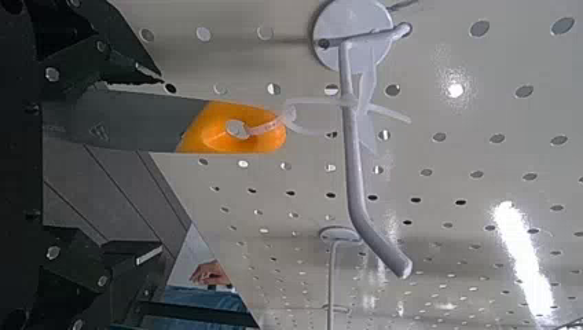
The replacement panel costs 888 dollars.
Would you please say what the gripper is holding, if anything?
A grey object with an orange end
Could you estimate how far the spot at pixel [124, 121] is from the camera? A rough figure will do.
4in
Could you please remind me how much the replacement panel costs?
888 dollars
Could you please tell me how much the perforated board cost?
I'm sorry, but I can't tell what the board cost from the photo.
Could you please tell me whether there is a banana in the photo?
No, there is no banana in view.
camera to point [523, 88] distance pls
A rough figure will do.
5in
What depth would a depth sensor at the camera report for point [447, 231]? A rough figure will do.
9in
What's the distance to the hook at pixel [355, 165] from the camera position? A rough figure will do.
3in
